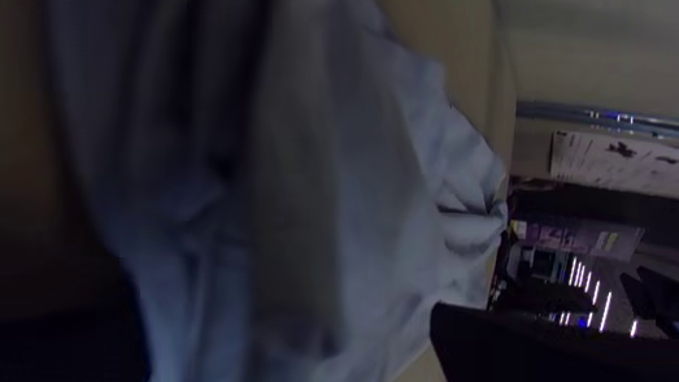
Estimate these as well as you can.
What is the distance between the camera and the point at (22, 156)? Answer in a sentence.
Answer:
The distance from the camera to the point at (22, 156) is 2.7 inches.
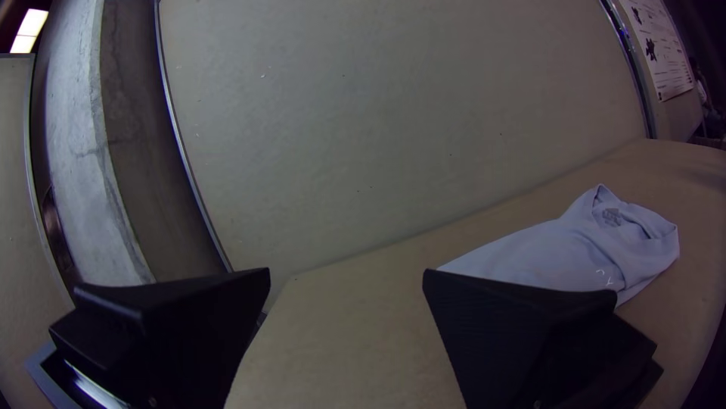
What is the distance between the camera and the point at (237, 284)? Answer in a sentence.
Answer:
The distance from the camera to the point at (237, 284) is 3.0 inches.
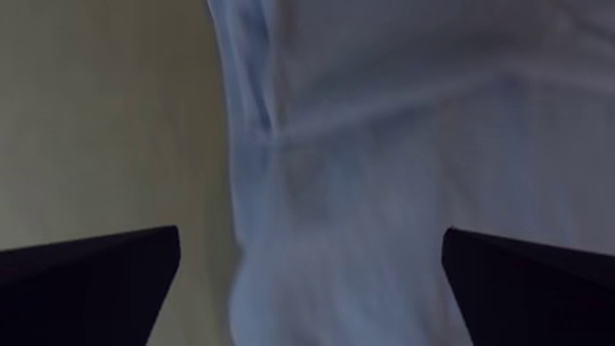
What is the distance between the camera and the point at (64, 9)? Answer in a sentence.
Answer:
The distance from the camera to the point at (64, 9) is 7.8 inches.
